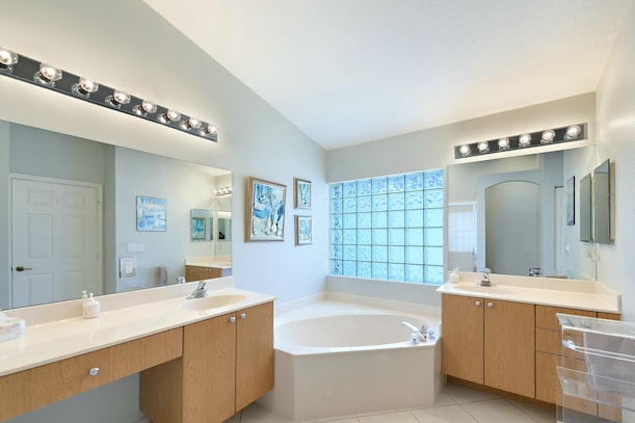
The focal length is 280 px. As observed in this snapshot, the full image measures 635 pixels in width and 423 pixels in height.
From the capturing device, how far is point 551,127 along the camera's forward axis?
8.28ft

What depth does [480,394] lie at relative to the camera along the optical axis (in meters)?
2.33

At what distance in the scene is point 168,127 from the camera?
2.12 meters

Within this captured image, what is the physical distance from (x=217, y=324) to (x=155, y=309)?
45 centimetres

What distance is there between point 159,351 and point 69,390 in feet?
1.19

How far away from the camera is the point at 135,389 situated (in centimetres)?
185

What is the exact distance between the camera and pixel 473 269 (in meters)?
2.82

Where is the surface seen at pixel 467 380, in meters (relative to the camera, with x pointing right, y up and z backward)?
(1.26, -1.43, -2.38)

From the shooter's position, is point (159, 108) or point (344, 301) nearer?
point (159, 108)

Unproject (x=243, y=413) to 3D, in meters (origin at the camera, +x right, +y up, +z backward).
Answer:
(-0.55, -1.51, -2.10)

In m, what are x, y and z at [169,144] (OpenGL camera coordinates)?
(-1.12, 0.50, -2.15)

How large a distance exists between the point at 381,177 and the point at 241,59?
80.9 inches

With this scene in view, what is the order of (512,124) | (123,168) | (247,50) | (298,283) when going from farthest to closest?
(298,283), (512,124), (247,50), (123,168)

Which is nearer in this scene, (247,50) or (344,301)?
(247,50)

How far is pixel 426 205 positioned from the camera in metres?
3.32

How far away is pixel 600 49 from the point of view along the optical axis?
1908 millimetres

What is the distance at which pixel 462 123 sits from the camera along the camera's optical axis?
2956 millimetres

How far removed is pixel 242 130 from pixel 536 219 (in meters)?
2.83

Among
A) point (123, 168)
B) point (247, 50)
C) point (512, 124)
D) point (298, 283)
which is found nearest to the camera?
point (123, 168)

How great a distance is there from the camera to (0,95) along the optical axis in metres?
1.41

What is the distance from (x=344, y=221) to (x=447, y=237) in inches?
54.1

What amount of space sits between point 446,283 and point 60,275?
9.82ft
